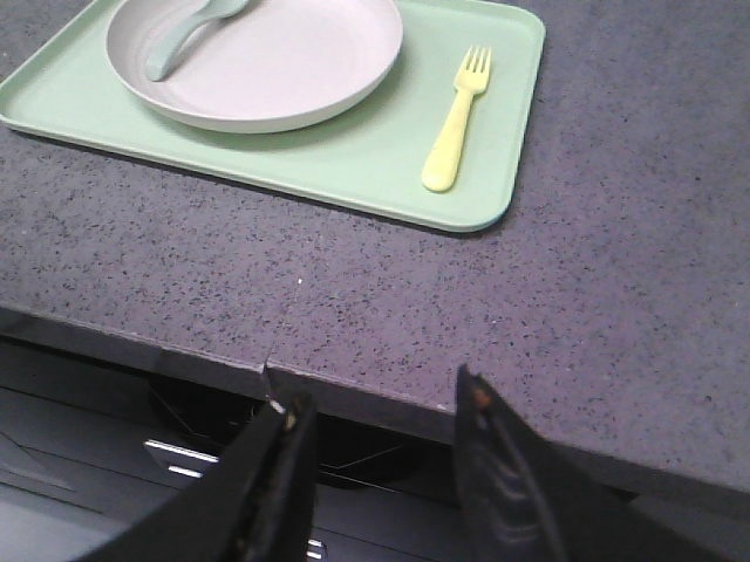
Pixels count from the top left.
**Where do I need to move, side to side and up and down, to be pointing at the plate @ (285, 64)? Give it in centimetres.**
left: 7.4 and up: 6.0

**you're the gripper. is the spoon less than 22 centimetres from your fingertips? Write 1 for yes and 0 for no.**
0

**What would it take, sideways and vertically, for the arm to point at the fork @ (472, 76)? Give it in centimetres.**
right: 7.4 and up: 5.2

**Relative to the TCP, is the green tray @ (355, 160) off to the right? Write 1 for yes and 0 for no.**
0

